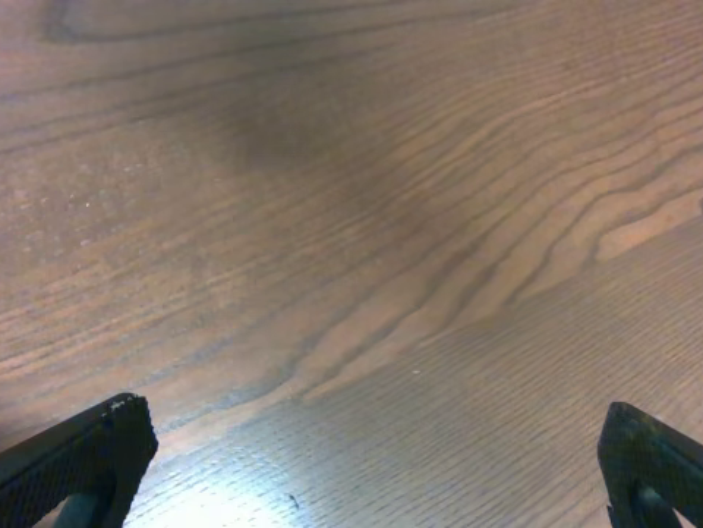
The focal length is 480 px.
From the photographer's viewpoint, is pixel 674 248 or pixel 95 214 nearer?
pixel 95 214

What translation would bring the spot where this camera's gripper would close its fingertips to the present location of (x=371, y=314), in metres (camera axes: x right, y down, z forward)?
(0.009, -0.003, 0.205)

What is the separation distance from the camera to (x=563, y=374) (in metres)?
0.322

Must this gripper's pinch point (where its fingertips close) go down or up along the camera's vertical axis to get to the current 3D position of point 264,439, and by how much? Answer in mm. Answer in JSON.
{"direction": "down", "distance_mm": 69}

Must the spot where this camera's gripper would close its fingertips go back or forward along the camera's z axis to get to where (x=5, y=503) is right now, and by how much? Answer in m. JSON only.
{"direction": "back", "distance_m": 0.031}

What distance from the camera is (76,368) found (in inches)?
10.52

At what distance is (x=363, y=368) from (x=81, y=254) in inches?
6.95

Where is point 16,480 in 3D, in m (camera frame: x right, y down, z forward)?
(-0.045, 0.029, 0.065)

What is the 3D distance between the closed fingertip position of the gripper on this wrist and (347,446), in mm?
211

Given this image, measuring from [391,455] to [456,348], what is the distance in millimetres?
79

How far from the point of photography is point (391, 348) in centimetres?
30.1

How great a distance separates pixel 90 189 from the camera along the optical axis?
27.5 centimetres

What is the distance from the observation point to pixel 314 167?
0.985 ft

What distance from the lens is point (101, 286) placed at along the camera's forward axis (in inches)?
10.73

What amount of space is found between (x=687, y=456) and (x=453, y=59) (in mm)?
305

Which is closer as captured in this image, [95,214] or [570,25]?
[95,214]

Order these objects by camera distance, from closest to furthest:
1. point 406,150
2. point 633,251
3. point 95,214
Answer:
point 95,214 → point 406,150 → point 633,251

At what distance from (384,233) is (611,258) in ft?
0.560

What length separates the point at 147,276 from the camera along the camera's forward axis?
277mm

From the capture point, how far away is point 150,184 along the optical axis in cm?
28.1

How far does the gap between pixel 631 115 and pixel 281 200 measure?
0.270 metres

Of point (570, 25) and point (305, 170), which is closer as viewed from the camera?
point (305, 170)

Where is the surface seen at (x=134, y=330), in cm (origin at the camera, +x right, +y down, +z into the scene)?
(-12.3, 3.8, 27.4)

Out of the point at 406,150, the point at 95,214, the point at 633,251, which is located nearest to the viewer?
the point at 95,214

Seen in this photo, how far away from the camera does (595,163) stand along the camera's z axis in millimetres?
339

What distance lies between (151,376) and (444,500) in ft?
0.641

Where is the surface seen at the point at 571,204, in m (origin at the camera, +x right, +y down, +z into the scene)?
(0.158, -0.042, 0.333)
